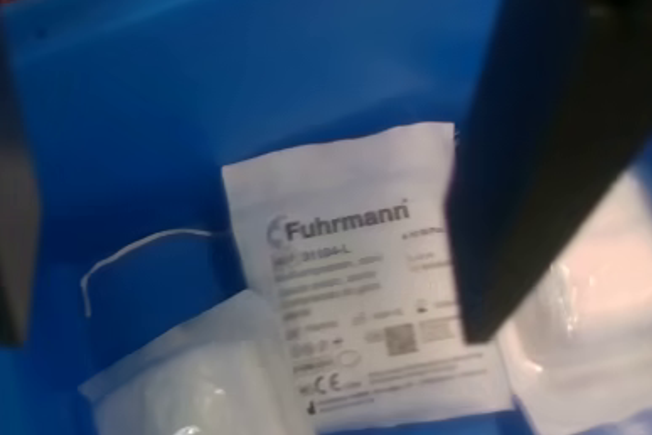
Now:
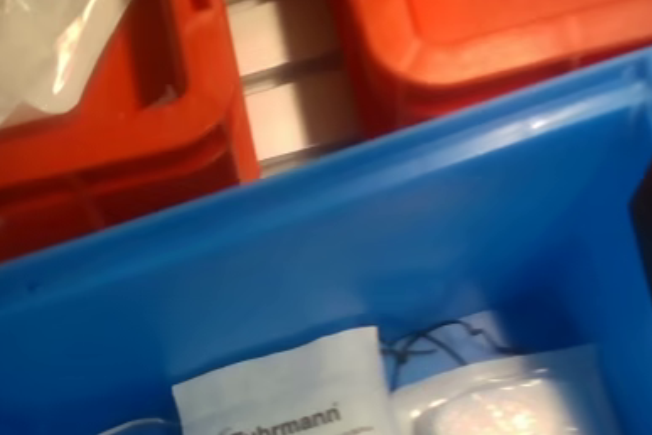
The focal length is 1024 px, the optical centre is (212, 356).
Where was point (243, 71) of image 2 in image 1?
out of view
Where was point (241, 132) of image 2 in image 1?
out of view
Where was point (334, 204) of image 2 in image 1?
out of view
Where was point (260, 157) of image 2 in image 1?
out of view
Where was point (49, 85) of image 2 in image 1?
out of view
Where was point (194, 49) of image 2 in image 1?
out of view
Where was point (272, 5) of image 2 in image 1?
out of view
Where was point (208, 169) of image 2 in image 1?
out of view
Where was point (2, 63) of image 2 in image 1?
out of view
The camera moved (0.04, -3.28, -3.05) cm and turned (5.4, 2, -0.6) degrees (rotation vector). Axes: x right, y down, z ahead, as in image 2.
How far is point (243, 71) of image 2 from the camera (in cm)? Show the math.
Same point in image 1: out of view, so can't triangulate
Depth by eye ≈ 41.6 cm
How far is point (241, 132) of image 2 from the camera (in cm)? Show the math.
Same point in image 1: out of view, so can't triangulate
Depth by eye ≈ 36.0 cm
